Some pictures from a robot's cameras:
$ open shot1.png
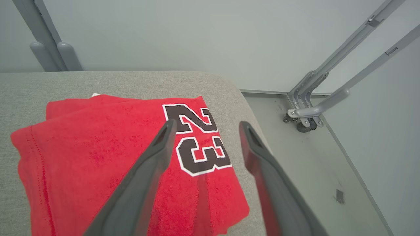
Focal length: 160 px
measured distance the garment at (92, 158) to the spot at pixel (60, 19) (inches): 18.6
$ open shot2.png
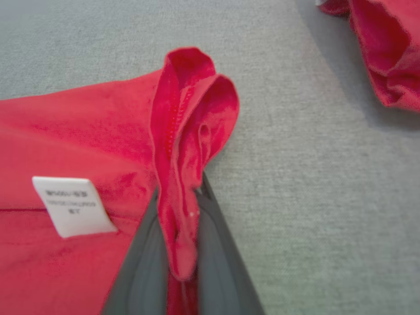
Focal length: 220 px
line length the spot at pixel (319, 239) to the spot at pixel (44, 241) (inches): 4.8
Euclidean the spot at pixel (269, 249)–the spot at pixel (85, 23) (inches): 9.5
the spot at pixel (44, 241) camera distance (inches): 3.5
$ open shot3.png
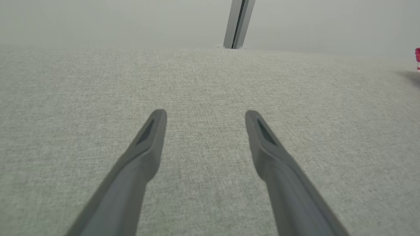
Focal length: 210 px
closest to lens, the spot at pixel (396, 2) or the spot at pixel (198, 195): spot at pixel (198, 195)
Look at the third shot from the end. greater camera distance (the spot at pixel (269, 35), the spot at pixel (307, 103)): spot at pixel (307, 103)
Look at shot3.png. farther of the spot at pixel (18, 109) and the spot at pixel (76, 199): spot at pixel (18, 109)
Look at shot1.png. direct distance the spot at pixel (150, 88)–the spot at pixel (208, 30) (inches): 13.5
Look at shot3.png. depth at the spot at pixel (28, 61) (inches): 8.7
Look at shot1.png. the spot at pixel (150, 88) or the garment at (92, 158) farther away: spot at pixel (150, 88)
